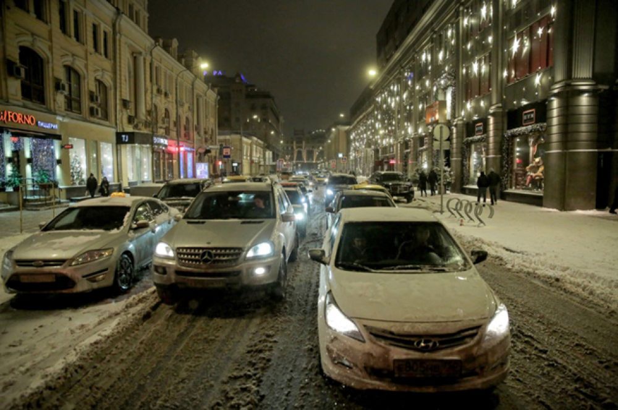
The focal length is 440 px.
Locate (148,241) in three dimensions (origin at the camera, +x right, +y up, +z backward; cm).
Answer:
(-313, -72, -848)

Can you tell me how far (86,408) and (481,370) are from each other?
132 inches

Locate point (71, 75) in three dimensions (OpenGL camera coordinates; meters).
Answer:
(-14.87, 8.10, -27.30)

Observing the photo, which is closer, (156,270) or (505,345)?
(505,345)

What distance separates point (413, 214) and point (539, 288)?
3.49 m

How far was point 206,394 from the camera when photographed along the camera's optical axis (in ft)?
13.0

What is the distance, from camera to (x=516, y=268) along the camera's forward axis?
9039 mm

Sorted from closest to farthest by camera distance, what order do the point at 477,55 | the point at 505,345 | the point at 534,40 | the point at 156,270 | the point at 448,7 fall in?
the point at 505,345, the point at 156,270, the point at 534,40, the point at 477,55, the point at 448,7

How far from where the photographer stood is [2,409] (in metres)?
3.69

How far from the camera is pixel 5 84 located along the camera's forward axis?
67.6ft

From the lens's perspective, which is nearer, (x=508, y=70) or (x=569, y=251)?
(x=569, y=251)

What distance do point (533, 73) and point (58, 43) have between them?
26.2 metres

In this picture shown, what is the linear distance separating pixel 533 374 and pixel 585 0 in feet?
64.1

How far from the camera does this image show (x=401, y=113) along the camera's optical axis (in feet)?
180

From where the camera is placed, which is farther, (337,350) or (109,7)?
(109,7)

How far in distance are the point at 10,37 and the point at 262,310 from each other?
22.3 meters

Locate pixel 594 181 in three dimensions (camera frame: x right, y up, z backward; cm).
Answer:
(1230, 102, -1877)

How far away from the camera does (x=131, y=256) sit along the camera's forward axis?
7738mm

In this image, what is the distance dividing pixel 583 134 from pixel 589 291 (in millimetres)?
14141

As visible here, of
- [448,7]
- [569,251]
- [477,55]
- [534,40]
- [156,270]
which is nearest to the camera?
[156,270]

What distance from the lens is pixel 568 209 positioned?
62.5ft

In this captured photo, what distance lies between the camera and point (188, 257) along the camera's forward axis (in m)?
6.23

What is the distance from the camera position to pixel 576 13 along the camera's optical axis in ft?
60.2
